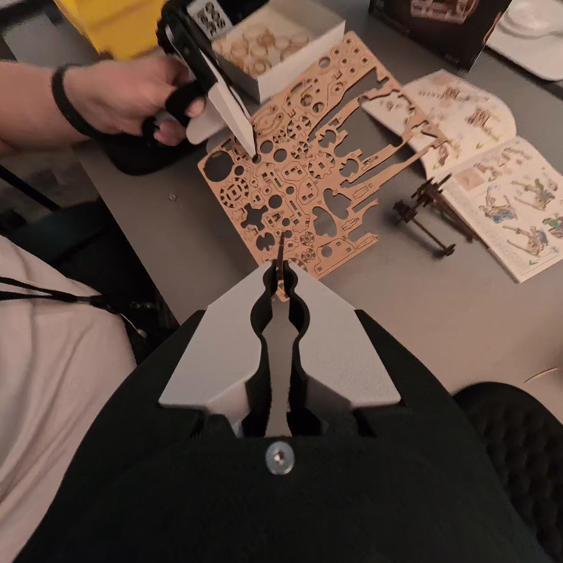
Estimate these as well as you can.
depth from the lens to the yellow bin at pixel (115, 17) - 14.0 inches
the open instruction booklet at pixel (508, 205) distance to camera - 11.4 inches
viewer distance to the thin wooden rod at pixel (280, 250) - 6.9 inches
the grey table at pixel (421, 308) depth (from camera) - 10.2 inches
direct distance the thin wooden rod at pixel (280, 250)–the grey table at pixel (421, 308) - 6.9 inches
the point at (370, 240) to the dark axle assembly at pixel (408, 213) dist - 3.8 inches
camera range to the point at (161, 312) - 16.2 inches
